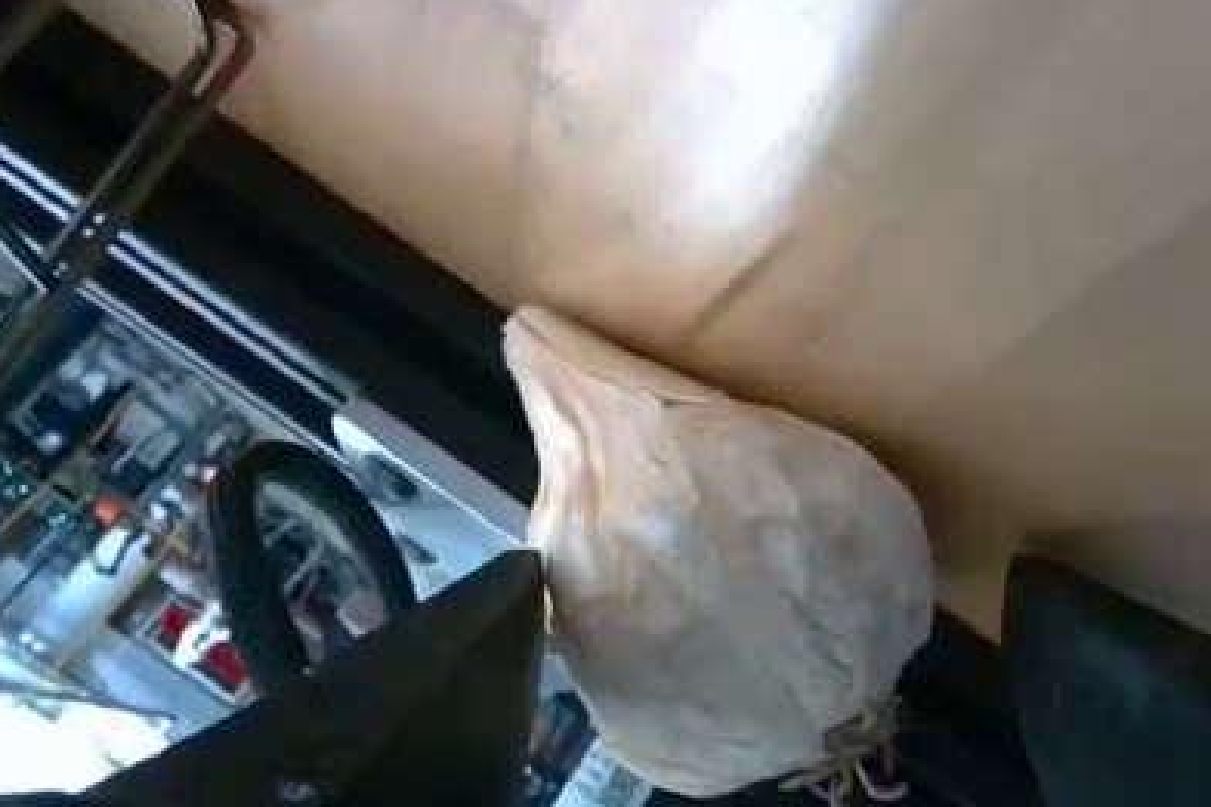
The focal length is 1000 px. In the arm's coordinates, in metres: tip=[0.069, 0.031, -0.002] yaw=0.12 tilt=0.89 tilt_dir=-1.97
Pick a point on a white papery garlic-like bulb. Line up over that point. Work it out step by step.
White papery garlic-like bulb: pixel (727, 585)
Going straight down, the gripper lands at: (850, 466)
Offset right in the picture: about -0.002 m
Offset up in the picture: about 0.016 m (as if seen from straight overhead; perspective puts the point's pixel below the landing spot)
Picture right, in the arm's axes = (cos(yaw), sin(yaw)) = (cos(0.12), sin(0.12)) = (0.993, 0.120)
Picture up, in the arm's axes = (-sin(yaw), cos(yaw)) = (-0.120, 0.993)
Move = offset right * picture right + offset up * picture up = -0.002 * (0.993, 0.120) + 0.016 * (-0.120, 0.993) = (-0.004, 0.016) m
Target = tip + move = (0.069, 0.031) + (-0.004, 0.016) = (0.065, 0.047) m
Distance to move = sqrt((-0.004)^2 + 0.016^2) = 0.016 m
Lined up to begin with (within 0.02 m)? 0.016 < 0.02, so yes
